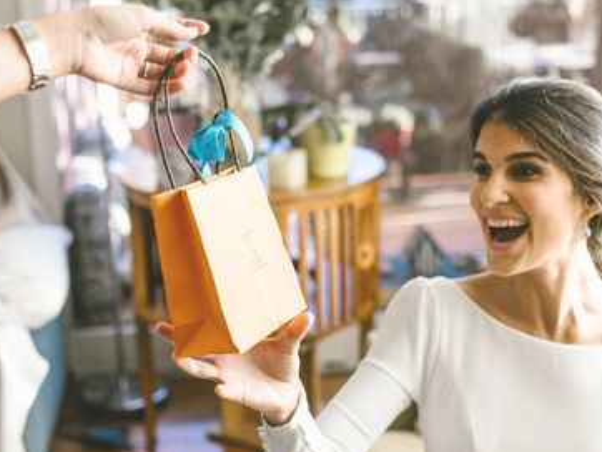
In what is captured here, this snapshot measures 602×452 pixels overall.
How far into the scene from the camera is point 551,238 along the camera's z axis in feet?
4.95

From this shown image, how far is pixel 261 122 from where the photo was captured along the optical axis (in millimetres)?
3103

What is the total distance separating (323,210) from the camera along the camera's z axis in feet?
8.94

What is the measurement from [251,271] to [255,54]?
5.49 feet

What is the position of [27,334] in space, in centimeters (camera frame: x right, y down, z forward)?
(-69, 27, 263)

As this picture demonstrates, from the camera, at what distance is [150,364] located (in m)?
3.05

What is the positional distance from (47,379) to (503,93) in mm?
1837

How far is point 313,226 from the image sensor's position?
2704 millimetres

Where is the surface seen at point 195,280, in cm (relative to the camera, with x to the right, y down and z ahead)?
(-11, 6, 111)

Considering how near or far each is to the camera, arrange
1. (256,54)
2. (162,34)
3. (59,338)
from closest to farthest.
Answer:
(162,34), (256,54), (59,338)

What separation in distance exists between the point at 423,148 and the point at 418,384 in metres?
2.22

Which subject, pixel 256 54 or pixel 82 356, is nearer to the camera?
pixel 256 54

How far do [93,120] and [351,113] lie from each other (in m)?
0.88

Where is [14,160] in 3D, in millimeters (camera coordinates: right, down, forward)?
(-903, -207, 3297)

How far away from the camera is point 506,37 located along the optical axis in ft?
11.9

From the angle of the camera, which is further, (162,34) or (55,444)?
(55,444)

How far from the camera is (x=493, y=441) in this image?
1.48 metres

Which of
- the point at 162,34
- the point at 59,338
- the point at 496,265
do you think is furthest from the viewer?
the point at 59,338

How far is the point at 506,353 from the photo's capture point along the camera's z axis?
4.99 ft

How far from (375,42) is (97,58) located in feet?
8.20

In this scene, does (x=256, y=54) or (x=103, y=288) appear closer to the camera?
(x=256, y=54)

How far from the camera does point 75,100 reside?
11.6ft

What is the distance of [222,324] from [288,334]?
0.14 metres
